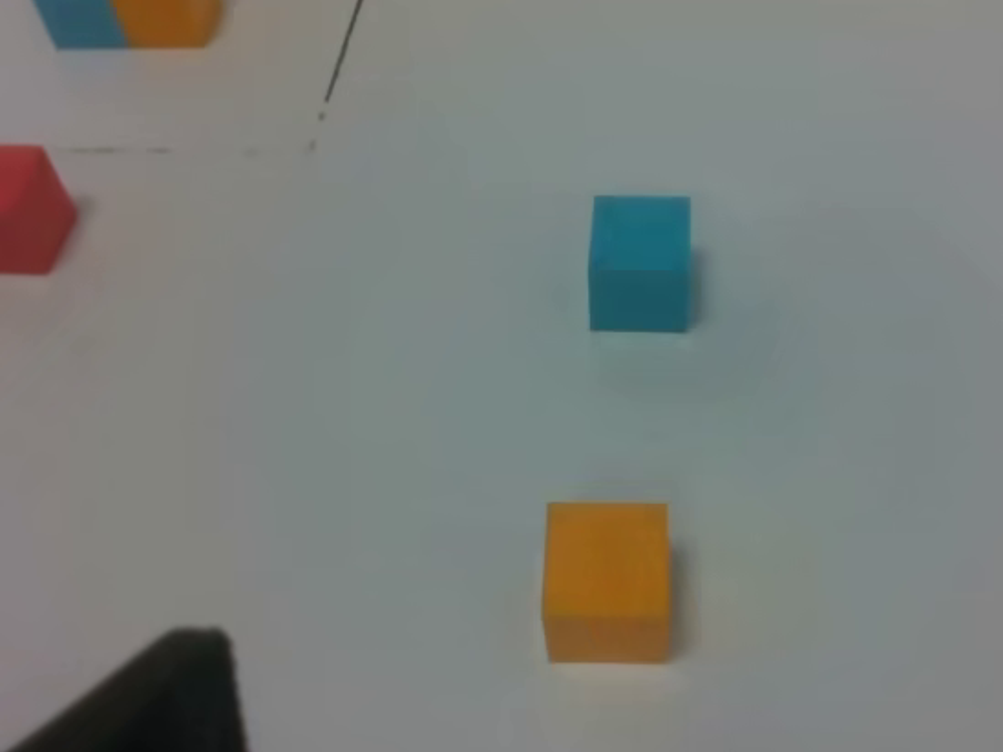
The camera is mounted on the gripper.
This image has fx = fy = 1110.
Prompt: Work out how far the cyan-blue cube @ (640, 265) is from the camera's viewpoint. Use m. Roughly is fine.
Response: 0.39 metres or so.

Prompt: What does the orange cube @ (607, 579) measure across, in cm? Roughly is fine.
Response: Close to 4 centimetres.

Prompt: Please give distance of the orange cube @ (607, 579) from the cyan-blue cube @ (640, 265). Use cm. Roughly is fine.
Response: Close to 12 centimetres.

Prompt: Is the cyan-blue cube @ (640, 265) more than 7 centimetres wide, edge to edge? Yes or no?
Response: no

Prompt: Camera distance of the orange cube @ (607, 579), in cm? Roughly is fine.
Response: Somewhere near 32 centimetres.

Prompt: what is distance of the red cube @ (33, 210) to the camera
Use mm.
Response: The depth is 416 millimetres.

